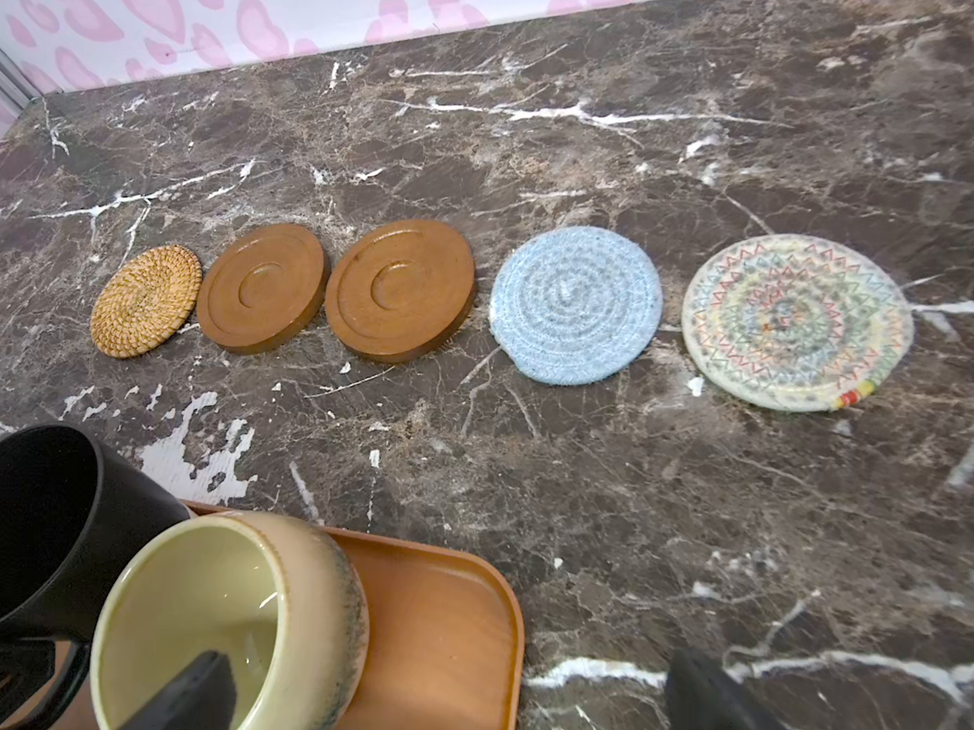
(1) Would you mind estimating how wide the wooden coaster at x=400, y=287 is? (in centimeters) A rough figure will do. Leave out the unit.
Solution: 11
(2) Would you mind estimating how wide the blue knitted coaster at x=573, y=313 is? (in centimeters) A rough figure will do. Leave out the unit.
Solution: 10
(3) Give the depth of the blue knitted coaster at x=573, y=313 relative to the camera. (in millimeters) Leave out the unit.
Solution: 292
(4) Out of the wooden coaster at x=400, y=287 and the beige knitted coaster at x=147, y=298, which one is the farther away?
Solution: beige knitted coaster
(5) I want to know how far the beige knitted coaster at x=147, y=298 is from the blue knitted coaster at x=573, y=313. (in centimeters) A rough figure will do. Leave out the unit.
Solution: 35
